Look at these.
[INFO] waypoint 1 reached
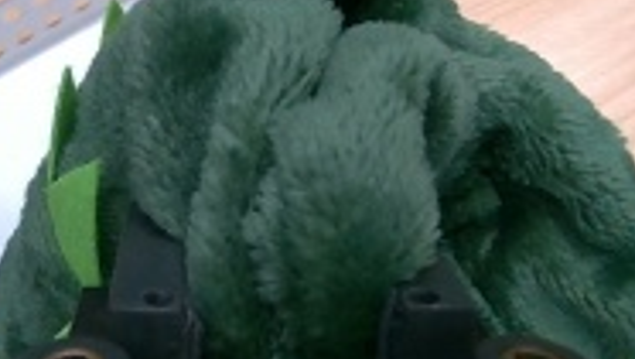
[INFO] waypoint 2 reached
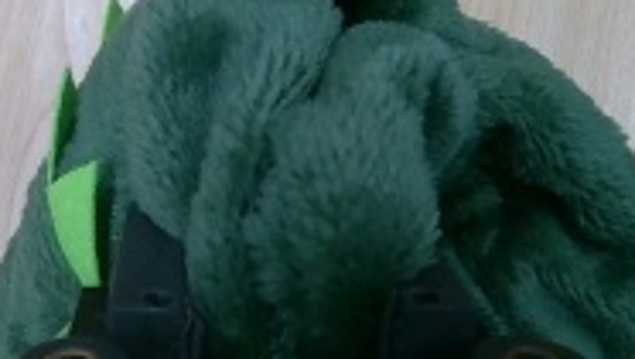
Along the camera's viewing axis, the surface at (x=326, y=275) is 8.0 centimeters out.
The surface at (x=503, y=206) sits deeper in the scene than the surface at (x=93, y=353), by 3.4 centimeters.
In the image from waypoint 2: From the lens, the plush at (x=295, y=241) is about 7.9 centimeters away.
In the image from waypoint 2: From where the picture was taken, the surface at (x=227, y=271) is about 8.0 centimeters away.
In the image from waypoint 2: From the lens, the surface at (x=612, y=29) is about 26.9 centimeters away.
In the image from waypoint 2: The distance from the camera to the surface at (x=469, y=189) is 10.2 centimeters.
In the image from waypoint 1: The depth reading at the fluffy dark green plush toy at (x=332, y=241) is 7.7 centimeters.
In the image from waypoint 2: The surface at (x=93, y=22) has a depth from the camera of 25.1 centimeters.
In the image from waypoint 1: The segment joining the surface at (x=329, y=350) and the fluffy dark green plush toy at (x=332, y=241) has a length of 1.3 centimeters.
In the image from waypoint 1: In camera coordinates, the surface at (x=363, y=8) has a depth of 9.7 centimeters.
